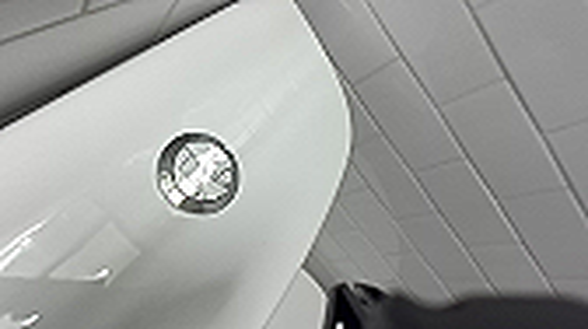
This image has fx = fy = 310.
Input: How wide do my fingers need to spread to hold the flush button at (197, 173)?
Output: 52 millimetres
Input: Estimate the distance between the camera and the flush button at (197, 173).
Output: 215 millimetres
